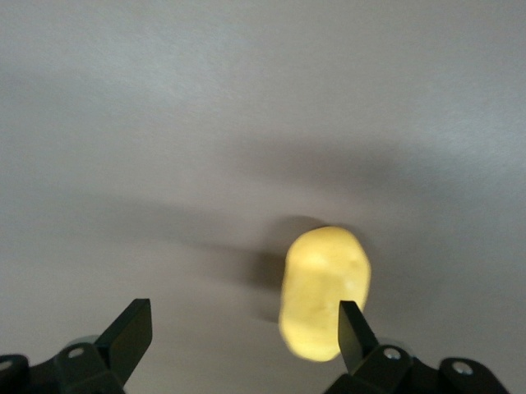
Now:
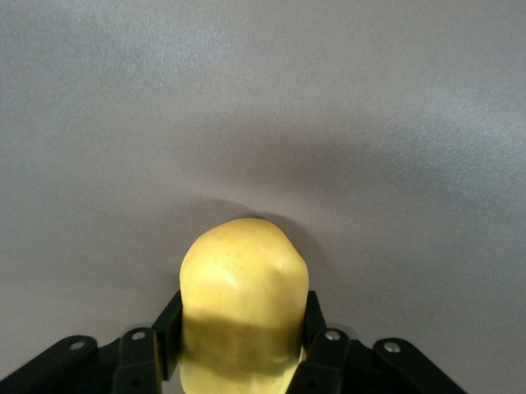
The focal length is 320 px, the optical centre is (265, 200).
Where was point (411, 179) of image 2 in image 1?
[431, 190]
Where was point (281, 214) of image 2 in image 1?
[344, 221]
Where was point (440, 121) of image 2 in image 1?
[446, 151]
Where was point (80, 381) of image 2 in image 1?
on the gripper
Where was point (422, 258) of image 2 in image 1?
[443, 243]
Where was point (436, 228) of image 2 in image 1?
[450, 222]
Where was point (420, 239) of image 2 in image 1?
[440, 230]
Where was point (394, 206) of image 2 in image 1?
[420, 209]
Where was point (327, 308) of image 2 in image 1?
[379, 285]
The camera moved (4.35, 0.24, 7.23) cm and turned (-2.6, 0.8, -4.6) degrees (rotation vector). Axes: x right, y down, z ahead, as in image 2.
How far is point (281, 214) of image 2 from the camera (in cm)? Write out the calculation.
Same point in image 1: (344, 221)
Lens distortion: small
Without the rotation = (344, 221) rotated by (2.6, -0.8, 4.6) degrees = (338, 212)
Shift in x = 338 - 281 = 57 px
Pixels from centre = 338 - 265 = 73 px
Depth = (focal length × move right - pixels from centre × move ahead) / shift = (320 × 4.35 - 73 × 7.23) / 57 = (1392 - 527.79) / 57 = 864.21 / 57 = 15.2 cm
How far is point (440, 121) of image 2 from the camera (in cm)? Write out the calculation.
Same point in image 1: (446, 151)
Lens distortion: small
Without the rotation = (446, 151) rotated by (2.6, -0.8, 4.6) degrees = (445, 151)
Shift in y = 151 - 121 = 30 px
Pixels from centre = 151 - 200 = -49 px
Depth = (focal length × move down - pixels from centre × move ahead) / shift = (320 × 0.24 - (-49) × 7.23) / 30 = (76.8 - (-354.27)) / 30 = 431.07 / 30 = 14.4 cm
